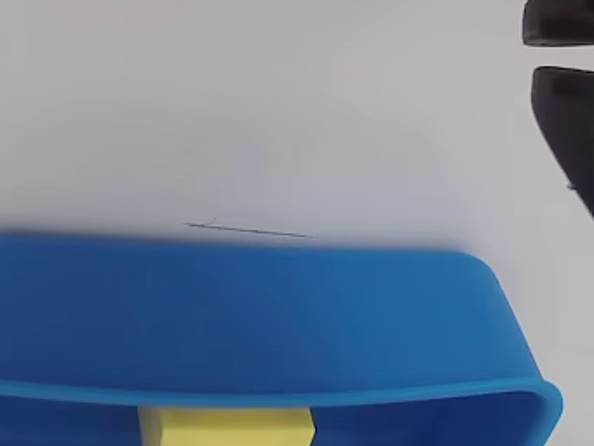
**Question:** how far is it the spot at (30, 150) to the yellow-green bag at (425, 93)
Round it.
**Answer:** no yellow-green bag in view

**Question:** What's the camera's distance to the spot at (509, 98)? No need to be exact.
**Answer:** 292 mm

